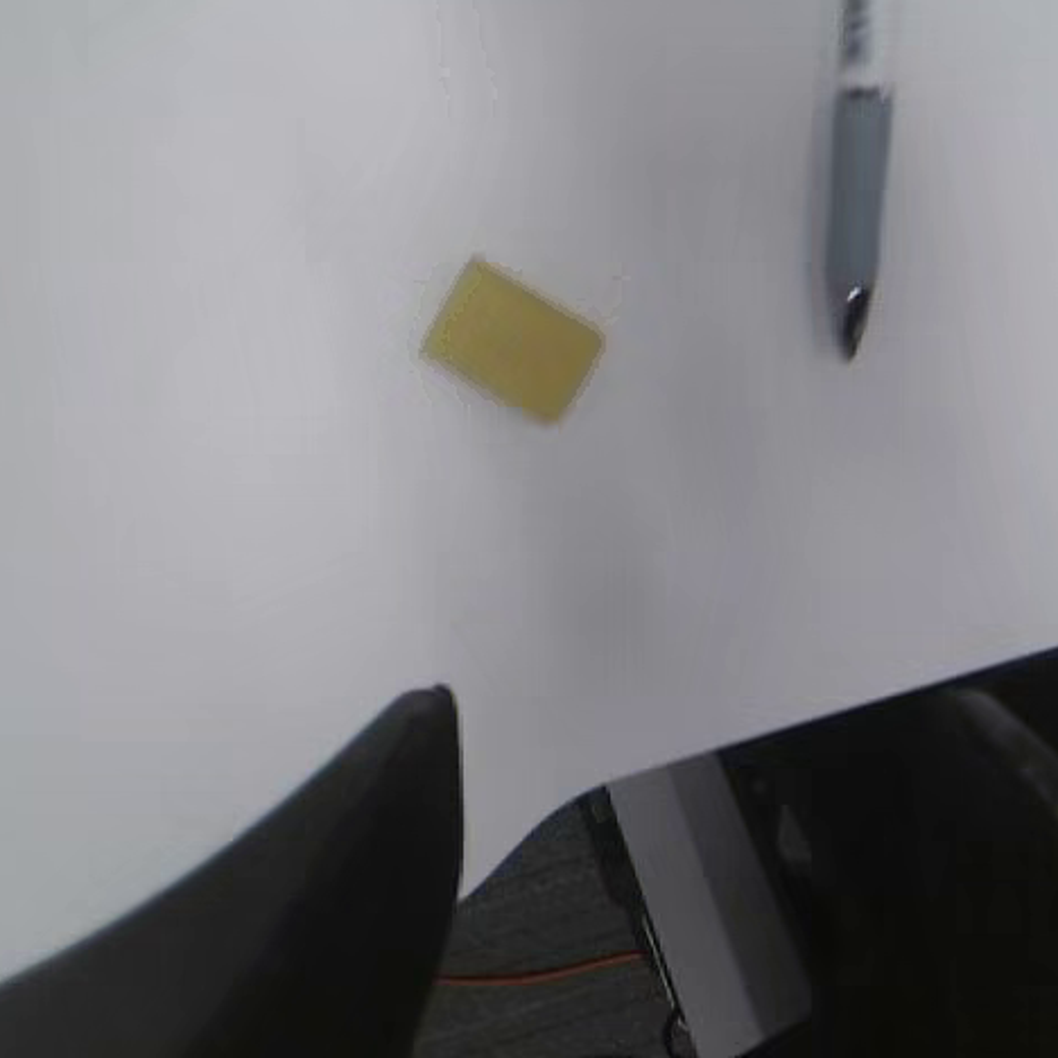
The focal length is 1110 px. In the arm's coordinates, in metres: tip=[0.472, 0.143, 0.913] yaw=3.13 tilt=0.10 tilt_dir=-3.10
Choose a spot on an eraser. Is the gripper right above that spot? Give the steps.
Eraser: at (498, 335)
Where the gripper would land: (625, 421)
Error right in the image ≈ -0.026 m
Error up in the image ≈ 0.023 m
Image right, in the arm's axes = (cos(yaw), sin(yaw)) = (cos(3.13), sin(3.13)) = (-1.000, 0.012)
Image up, in the arm's axes = (-sin(yaw), cos(yaw)) = (-0.012, -1.000)
Move = error right · image right + error up · image up = -0.026 · (-1.000, 0.012) + 0.023 · (-0.012, -1.000) = (0.026, -0.023) m
Goal = tip + move = (0.472, 0.143) + (0.026, -0.023) = (0.498, 0.120) m
Length of the move = √(0.026² + (-0.023)²) = 0.035 m
Lined up (within 0.02 m)? 0.035 ≥ 0.02, so no
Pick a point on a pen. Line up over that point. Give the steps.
Pen: at (864, 64)
Where the gripper would land: (625, 421)
Error right in the image ≈ 0.046 m
Error up in the image ≈ 0.074 m
Image right, in the arm's axes = (cos(yaw), sin(yaw)) = (cos(3.13), sin(3.13)) = (-1.000, 0.012)
Image up, in the arm's axes = (-sin(yaw), cos(yaw)) = (-0.012, -1.000)
Move = error right · image right + error up · image up = 0.046 · (-1.000, 0.012) + 0.074 · (-0.012, -1.000) = (-0.047, -0.073) m
Goal = tip + move = (0.472, 0.143) + (-0.047, -0.073) = (0.425, 0.070) m
Length of the move = √((-0.047)² + (-0.073)²) = 0.087 m
Lined up before the move (within 0.02 m)? 0.087 ≥ 0.02, so no
